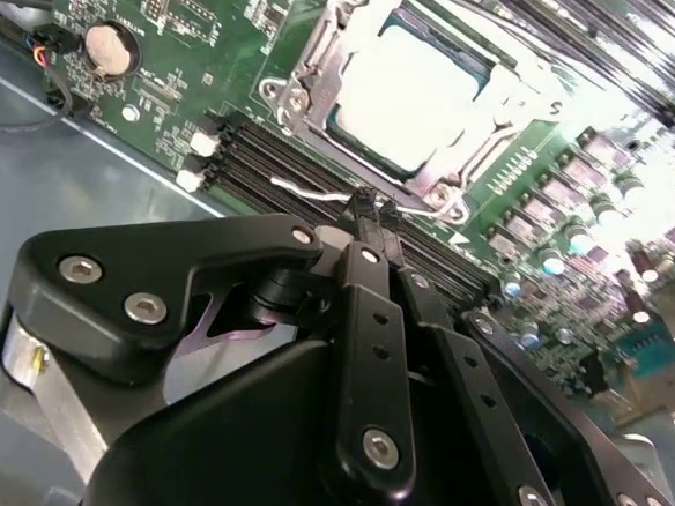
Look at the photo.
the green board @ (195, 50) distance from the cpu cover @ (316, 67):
5.3cm
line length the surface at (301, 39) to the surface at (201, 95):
5.1cm
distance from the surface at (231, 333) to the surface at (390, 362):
4.0cm
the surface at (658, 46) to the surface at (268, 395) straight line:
16.4cm
